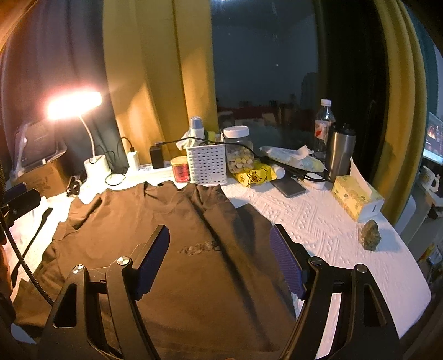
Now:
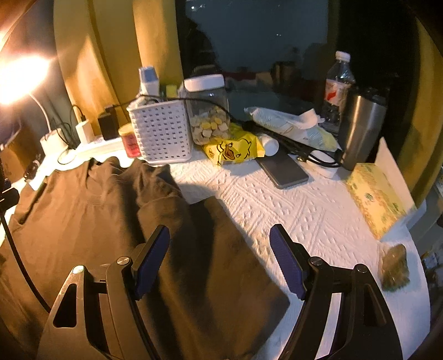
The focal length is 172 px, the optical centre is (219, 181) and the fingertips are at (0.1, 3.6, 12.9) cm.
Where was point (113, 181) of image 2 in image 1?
[181, 195]
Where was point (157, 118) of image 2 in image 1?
[208, 155]
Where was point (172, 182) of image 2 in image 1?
[224, 195]
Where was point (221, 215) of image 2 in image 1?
[256, 212]
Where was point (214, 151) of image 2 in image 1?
[244, 177]
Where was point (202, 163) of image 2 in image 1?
[235, 185]
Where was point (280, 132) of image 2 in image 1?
[285, 162]
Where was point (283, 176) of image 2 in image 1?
[289, 190]
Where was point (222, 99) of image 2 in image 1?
[248, 142]
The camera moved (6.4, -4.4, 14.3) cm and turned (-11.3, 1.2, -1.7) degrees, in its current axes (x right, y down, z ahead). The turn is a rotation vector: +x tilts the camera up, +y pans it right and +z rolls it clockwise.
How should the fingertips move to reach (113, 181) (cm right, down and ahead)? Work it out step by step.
In image 1: (181, 195)
Lens distortion: too large to triangulate
Estimated depth ≈ 21.4 cm
Right of the camera ≈ -15.4 cm
Down from the camera ≈ 0.0 cm
From the fingertips = (right, down, depth) - fingertips = (-15.4, 0.0, 21.4) - (0.1, 3.6, 12.9) = (-15.5, -3.6, 8.5) cm
Between the fingers? no
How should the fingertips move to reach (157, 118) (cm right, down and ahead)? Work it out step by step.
In image 1: (208, 155)
Lens distortion: too large to triangulate
Estimated depth ≈ 24.6 cm
Right of the camera ≈ -9.7 cm
Down from the camera ≈ -10.0 cm
From the fingertips = (right, down, depth) - fingertips = (-9.7, -10.0, 24.6) - (0.1, 3.6, 12.9) = (-9.8, -13.6, 11.7) cm
Between the fingers? no
